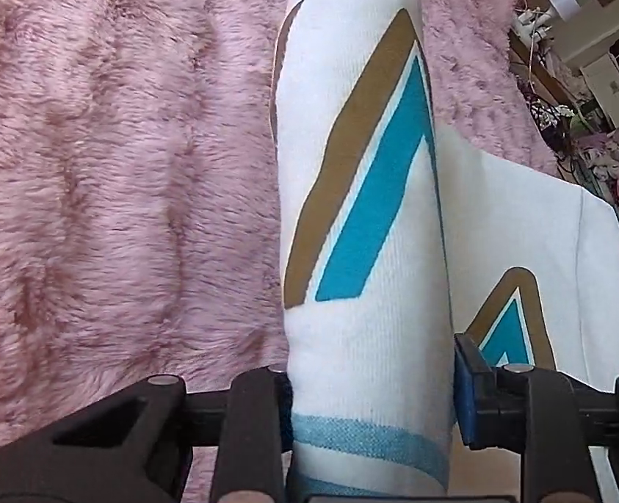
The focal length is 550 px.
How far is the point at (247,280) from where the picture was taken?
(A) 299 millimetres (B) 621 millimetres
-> (A) 299 millimetres
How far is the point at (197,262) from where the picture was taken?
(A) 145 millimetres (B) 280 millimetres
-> (B) 280 millimetres
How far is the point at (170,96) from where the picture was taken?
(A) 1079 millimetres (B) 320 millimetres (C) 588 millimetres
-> (B) 320 millimetres
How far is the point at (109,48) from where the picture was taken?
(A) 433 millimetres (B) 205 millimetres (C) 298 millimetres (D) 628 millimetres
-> (C) 298 millimetres
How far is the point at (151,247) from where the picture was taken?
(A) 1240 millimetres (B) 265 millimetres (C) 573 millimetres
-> (B) 265 millimetres
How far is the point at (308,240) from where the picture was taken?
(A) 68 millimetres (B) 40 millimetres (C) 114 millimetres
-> (C) 114 millimetres
